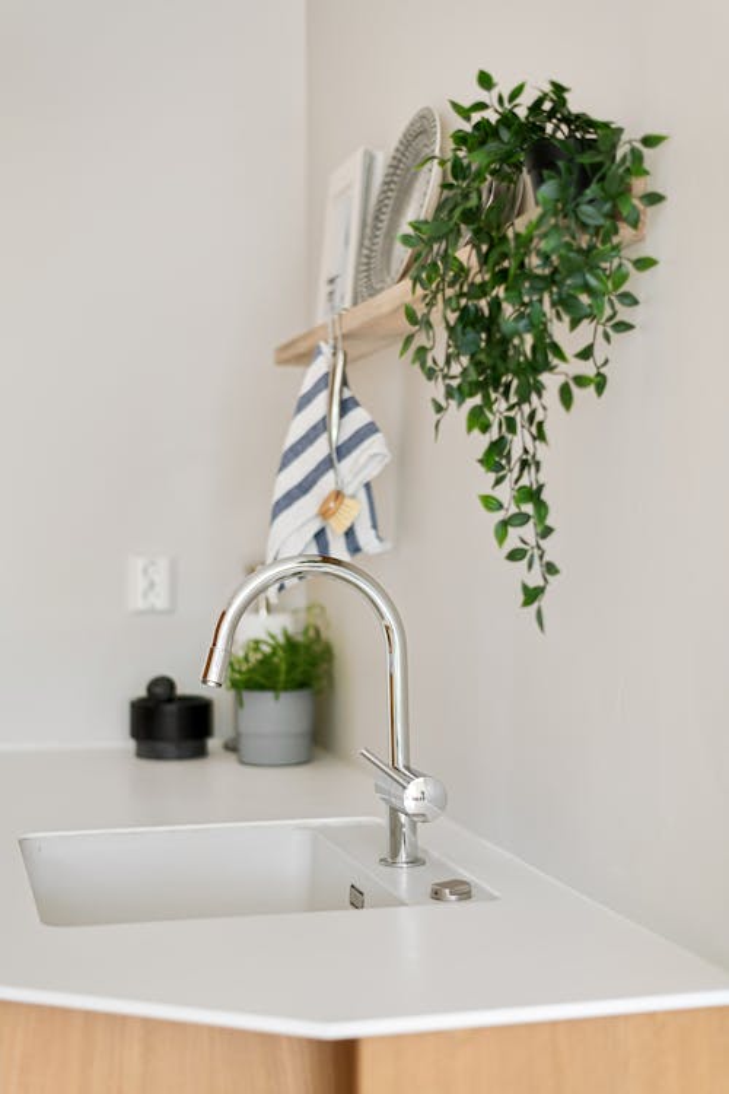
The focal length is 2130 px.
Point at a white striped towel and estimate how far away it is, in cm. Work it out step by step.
Location: (320, 471)
Opposite edges: (320, 553), (328, 346)
Apparent size = √((328 - 320)² + (553 - 346)²) = 207 px
Physical size ≈ 28.1 cm
Distance = focal length × physical size / apparent size = 2130 × 28.1 / 207 = 289.1 cm
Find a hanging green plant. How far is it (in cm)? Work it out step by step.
Location: (524, 286)
Opposite edges: (541, 627), (554, 80)
Apparent size = √((554 - 541)² + (627 - 80)²) = 547 px
Physical size ≈ 56.4 cm
Distance = focal length × physical size / apparent size = 2130 × 56.4 / 547 = 219.6 cm
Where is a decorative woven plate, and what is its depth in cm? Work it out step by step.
Location: (401, 204)
Opposite edges: (365, 299), (433, 110)
Apparent size = √((433 - 365)² + (299 - 110)²) = 201 px
Physical size ≈ 26.5 cm
Distance = focal length × physical size / apparent size = 2130 × 26.5 / 201 = 280.8 cm
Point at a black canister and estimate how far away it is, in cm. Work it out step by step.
Location: (169, 722)
Opposite edges: (130, 703), (206, 741)
Apparent size = √((206 - 130)² + (741 - 703)²) = 85 px
Physical size ≈ 12.6 cm
Distance = focal length × physical size / apparent size = 2130 × 12.6 / 85 = 315.7 cm
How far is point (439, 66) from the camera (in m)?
2.726
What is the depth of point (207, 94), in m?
3.349
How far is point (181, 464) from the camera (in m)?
3.332
